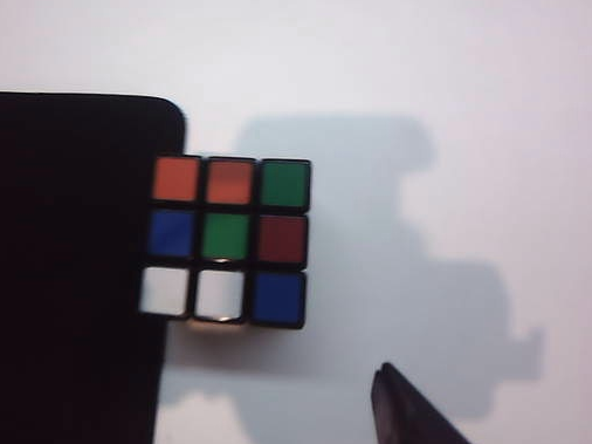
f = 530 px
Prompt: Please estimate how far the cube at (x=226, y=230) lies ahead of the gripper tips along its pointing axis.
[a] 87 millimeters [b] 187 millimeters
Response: a

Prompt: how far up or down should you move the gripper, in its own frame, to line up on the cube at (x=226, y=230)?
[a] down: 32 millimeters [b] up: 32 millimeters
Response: a

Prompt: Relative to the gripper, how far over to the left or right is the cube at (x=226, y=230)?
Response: right: 6 millimeters

